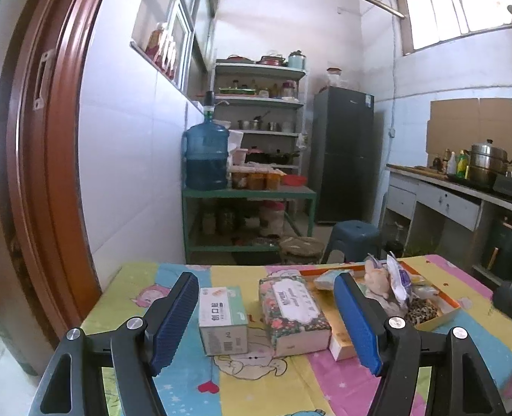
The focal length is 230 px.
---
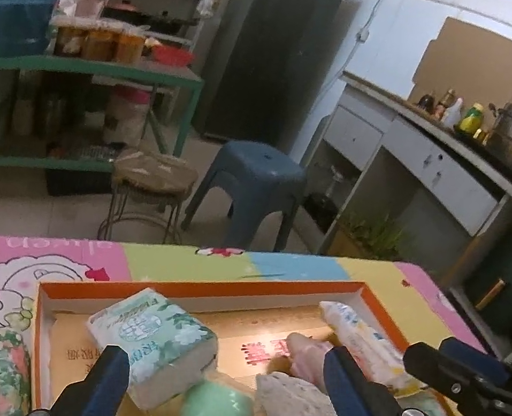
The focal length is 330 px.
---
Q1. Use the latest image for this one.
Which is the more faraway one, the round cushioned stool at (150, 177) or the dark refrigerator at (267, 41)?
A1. dark refrigerator

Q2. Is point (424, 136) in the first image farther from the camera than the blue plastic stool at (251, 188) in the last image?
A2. yes

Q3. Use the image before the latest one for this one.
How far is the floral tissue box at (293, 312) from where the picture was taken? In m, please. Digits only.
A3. 0.31

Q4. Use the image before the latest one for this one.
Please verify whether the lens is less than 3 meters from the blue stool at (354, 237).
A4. yes

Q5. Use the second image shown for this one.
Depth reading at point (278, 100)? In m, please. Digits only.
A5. 2.22

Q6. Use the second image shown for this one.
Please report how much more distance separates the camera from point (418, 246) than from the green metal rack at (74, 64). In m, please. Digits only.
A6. 0.46

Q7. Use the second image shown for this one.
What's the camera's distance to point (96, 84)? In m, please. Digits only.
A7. 1.59

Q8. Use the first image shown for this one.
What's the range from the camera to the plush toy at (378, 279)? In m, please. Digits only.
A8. 0.34

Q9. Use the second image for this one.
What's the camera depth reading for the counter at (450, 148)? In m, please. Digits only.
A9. 0.90

